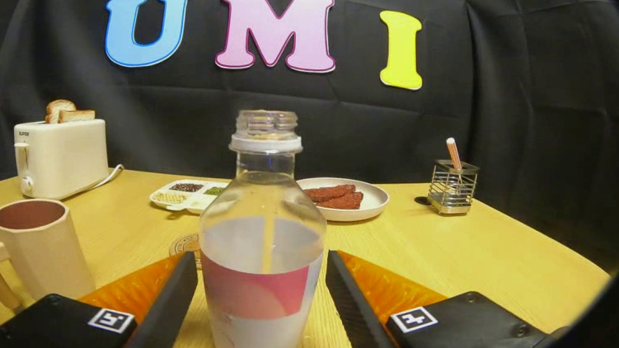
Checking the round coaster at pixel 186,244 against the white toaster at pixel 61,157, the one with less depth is the round coaster.
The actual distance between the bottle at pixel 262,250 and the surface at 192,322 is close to 16 centimetres.
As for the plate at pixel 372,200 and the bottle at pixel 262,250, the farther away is the plate.
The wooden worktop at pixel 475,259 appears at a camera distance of 30 centimetres.
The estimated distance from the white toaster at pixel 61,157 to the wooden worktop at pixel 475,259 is 70 centimetres.
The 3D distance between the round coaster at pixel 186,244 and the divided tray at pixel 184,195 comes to 18 centimetres.
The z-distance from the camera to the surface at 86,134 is 41 centimetres.
